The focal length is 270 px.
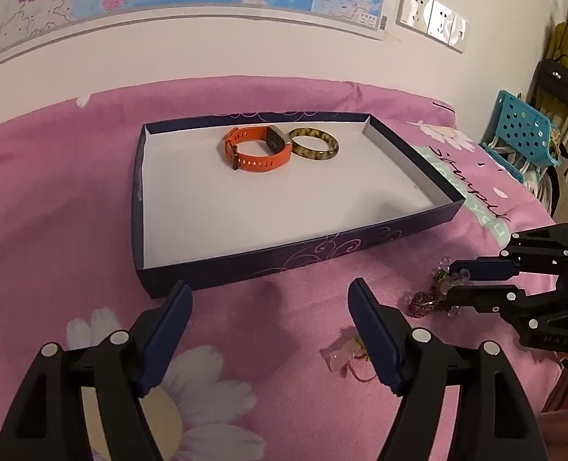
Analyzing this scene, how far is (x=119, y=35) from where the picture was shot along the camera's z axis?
0.696ft

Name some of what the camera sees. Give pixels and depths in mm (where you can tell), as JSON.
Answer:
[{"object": "turquoise perforated crate", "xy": [523, 131]}, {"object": "mottled bangle", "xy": [314, 143]}, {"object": "orange watch band", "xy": [256, 148]}, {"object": "charm", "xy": [347, 352], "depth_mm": 140}, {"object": "dark blue box", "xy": [301, 253], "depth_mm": 163}]

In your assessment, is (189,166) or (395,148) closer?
(189,166)

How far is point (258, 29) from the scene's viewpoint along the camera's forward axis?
0.28 m

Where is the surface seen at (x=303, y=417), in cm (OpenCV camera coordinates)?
(1.1, 9.6, 11.1)

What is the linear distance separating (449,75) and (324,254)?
22.77 inches

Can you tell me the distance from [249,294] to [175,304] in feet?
0.23

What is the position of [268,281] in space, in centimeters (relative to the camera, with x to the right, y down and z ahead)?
(-1.0, 3.2, 16.6)

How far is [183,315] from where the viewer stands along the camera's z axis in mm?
100

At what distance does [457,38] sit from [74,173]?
0.72 meters

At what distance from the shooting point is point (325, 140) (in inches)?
11.86

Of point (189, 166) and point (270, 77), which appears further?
point (270, 77)

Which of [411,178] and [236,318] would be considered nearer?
[236,318]

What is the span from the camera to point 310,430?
107 millimetres

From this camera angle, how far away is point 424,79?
43.7 cm

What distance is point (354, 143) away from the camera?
31.2 cm

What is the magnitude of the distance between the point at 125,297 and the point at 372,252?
0.576 ft

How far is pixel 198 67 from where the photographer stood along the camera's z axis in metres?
0.29
